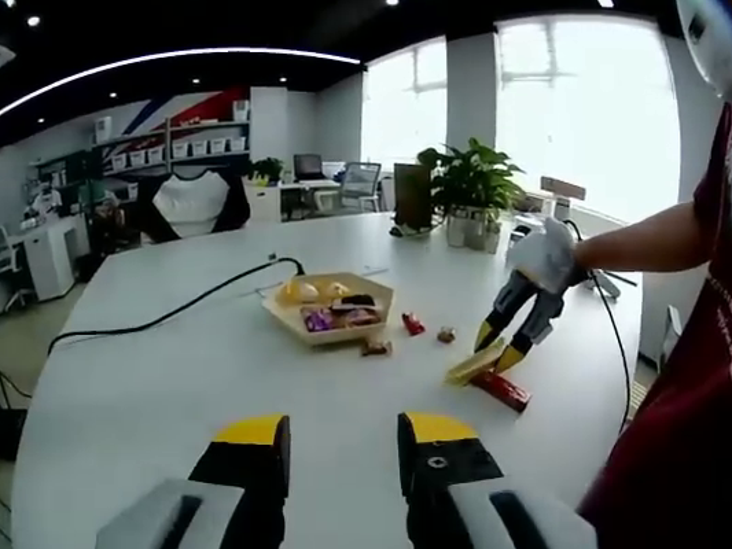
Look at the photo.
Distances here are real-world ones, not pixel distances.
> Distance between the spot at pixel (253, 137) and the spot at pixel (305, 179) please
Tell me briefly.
Approximately 198.0 cm.
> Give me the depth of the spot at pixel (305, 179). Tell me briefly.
Depth: 319.4 cm.
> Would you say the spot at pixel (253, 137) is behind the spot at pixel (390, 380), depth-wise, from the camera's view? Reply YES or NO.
YES.
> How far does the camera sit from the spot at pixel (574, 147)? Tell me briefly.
Close to 172.9 cm.
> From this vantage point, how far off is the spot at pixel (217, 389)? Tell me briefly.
Looks like 28.9 cm.
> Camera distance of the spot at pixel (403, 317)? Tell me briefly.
Approximately 45.3 cm.
